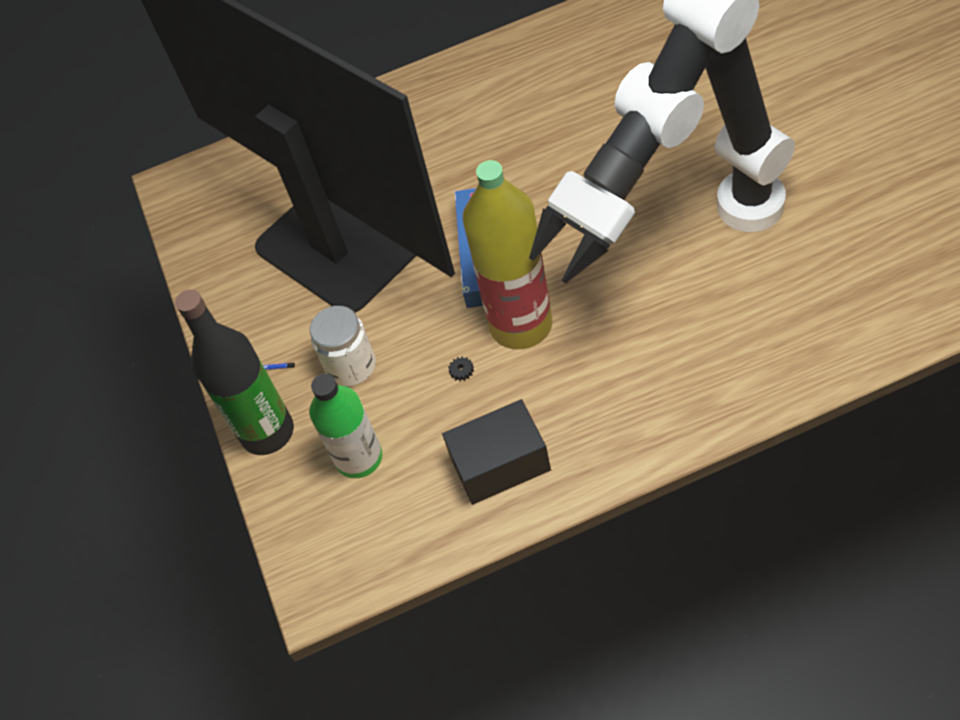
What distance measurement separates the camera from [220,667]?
220.2 cm

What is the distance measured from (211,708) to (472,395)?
967mm

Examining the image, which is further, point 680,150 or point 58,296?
point 58,296

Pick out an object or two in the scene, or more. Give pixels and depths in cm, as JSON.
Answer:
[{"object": "bottle", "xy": [235, 379], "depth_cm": 141.5}, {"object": "gear", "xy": [462, 372], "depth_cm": 157.5}]

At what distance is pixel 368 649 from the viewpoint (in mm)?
2179

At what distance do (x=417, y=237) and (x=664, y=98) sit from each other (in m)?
0.358

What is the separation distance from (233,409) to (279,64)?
1.387 ft

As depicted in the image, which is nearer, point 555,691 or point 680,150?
point 680,150

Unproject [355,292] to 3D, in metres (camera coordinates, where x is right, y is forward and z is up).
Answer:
(-0.177, 1.676, 0.096)

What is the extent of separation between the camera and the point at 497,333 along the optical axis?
62.25 inches

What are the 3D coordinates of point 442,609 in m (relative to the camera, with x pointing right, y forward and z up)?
(-0.070, 2.200, -0.465)

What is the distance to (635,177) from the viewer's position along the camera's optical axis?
1.377 meters

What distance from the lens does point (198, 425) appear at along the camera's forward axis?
2.504 metres

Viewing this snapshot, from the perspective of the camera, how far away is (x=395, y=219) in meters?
1.507

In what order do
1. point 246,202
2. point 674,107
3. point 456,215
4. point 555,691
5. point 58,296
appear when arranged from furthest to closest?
1. point 58,296
2. point 555,691
3. point 246,202
4. point 456,215
5. point 674,107

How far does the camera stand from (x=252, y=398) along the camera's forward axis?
1458 mm

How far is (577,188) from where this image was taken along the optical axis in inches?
55.40

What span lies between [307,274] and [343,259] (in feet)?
0.184
